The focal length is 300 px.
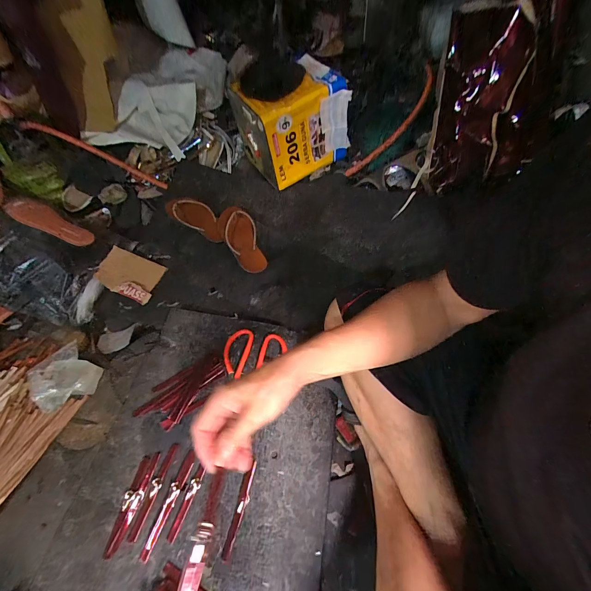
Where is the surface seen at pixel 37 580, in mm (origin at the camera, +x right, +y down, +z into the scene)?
(-398, 438, 461)

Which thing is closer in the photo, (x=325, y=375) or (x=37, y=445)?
(x=325, y=375)

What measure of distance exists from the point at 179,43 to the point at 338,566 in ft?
4.71

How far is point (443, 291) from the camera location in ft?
1.23

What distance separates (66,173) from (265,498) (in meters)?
1.04

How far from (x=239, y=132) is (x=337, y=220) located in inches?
17.47

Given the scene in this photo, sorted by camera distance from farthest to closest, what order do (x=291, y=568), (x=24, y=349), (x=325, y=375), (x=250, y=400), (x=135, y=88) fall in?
(x=135, y=88)
(x=24, y=349)
(x=291, y=568)
(x=325, y=375)
(x=250, y=400)

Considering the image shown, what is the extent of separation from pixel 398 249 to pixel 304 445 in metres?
0.56

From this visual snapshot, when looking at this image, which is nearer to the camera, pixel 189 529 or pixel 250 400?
pixel 250 400

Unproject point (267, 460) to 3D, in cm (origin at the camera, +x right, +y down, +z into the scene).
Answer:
(-4.9, 28.7, 52.2)

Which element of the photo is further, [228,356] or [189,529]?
[228,356]

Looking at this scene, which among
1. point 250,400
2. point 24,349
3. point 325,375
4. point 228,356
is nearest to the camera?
point 250,400

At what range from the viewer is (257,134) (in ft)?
2.61

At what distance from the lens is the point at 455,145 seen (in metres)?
0.88

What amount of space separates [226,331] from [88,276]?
1.368 ft

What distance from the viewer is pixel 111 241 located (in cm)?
85.1

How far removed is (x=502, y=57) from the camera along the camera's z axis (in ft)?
3.00

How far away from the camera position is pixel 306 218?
0.89 metres

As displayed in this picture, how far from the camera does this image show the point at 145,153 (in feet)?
3.21

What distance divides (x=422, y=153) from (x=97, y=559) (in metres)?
1.20

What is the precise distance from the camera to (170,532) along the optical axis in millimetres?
481

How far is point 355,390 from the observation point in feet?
1.56

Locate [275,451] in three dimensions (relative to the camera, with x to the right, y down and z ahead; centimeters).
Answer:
(-3.6, 27.6, 53.0)
